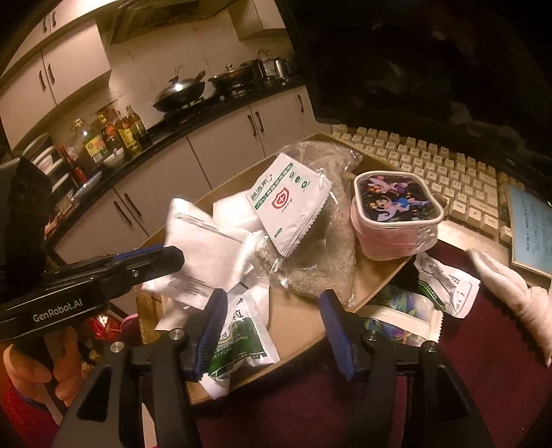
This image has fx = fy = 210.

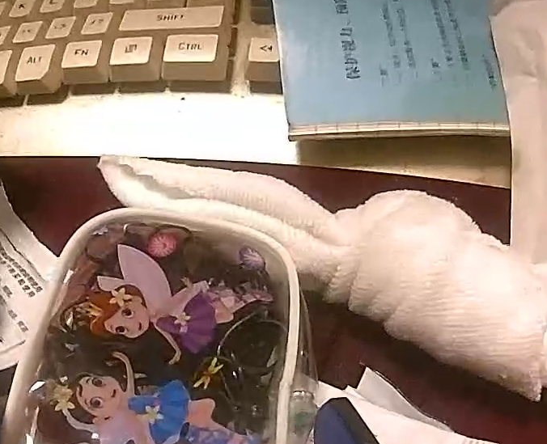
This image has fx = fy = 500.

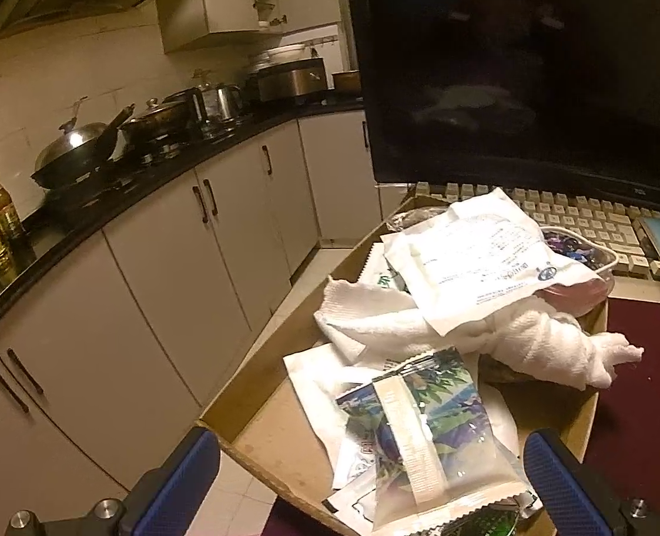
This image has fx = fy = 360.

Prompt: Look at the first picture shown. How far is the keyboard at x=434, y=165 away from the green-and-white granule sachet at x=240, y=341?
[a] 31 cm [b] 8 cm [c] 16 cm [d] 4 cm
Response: [a]

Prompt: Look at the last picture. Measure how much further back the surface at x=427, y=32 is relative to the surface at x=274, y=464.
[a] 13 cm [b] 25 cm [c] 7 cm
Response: [a]

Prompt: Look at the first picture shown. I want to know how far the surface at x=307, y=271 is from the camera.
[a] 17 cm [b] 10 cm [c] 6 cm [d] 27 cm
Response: [a]

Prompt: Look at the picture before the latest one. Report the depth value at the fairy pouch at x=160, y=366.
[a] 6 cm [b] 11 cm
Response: [b]

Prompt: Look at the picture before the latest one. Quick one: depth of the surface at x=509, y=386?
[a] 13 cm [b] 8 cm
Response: [a]

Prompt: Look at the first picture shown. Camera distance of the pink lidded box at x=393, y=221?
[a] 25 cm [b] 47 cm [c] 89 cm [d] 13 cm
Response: [d]

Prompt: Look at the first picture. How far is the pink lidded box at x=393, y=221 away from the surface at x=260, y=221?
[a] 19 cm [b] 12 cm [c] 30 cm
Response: [b]

